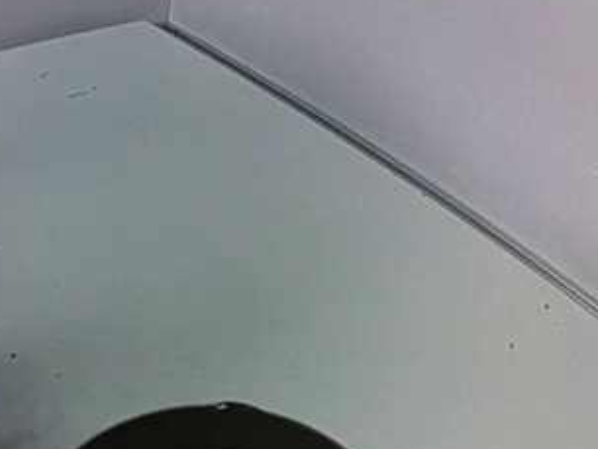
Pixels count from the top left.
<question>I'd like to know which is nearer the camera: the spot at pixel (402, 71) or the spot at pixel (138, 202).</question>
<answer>spot at pixel (138, 202)</answer>
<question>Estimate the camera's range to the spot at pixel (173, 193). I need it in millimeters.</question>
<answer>564</answer>
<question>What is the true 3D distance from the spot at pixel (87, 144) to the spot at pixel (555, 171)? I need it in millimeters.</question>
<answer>430</answer>
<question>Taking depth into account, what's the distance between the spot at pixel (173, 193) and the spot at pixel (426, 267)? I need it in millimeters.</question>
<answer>220</answer>
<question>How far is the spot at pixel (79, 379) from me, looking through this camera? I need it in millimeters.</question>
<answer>390</answer>
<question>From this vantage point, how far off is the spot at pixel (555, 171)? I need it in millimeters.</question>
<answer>585</answer>
